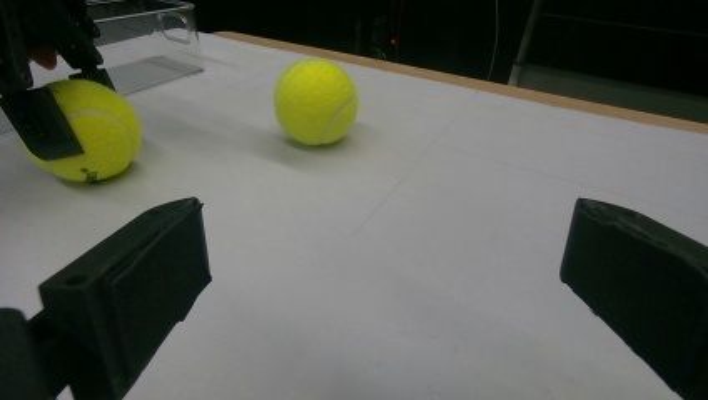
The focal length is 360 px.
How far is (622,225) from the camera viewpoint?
0.077 metres

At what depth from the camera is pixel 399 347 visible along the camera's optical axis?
0.520 ft

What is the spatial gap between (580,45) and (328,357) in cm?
161.9

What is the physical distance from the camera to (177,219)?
0.076 metres

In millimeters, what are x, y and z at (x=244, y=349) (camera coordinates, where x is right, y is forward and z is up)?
(-47, 155, -64)

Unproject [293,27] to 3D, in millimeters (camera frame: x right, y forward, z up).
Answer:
(-245, 1468, 701)

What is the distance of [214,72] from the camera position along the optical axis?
0.436 metres

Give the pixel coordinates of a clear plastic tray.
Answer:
[151,39]

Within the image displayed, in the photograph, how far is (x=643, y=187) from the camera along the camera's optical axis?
266mm

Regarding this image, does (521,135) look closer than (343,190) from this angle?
No

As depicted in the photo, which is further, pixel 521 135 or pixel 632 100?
pixel 632 100

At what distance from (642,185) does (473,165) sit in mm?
124

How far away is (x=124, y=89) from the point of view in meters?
0.370

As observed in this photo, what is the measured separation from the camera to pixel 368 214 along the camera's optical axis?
0.230 m

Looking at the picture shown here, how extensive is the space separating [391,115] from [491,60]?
142.3 centimetres

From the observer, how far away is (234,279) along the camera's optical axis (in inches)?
7.30

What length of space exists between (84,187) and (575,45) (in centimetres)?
162.5

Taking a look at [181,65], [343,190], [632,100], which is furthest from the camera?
[632,100]
